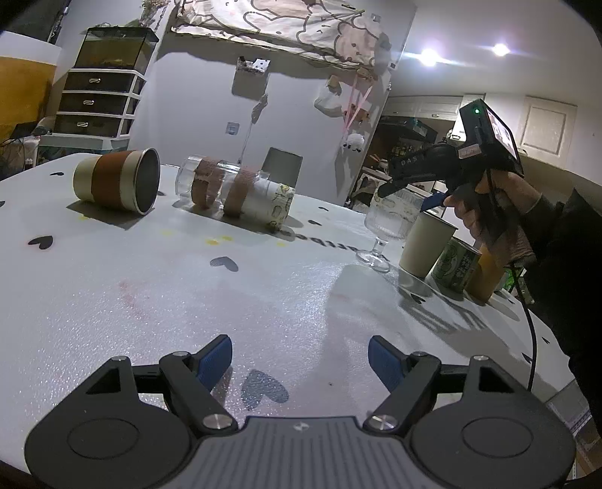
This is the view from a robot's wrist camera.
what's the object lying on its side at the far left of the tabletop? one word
cup
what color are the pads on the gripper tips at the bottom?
dark blue
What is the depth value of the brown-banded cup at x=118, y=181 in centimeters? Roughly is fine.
Roughly 26 cm.
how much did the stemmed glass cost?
Can't tell its price from a photo.
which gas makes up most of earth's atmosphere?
nitrogen
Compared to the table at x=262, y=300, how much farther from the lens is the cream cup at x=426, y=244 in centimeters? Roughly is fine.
Roughly 19 cm.
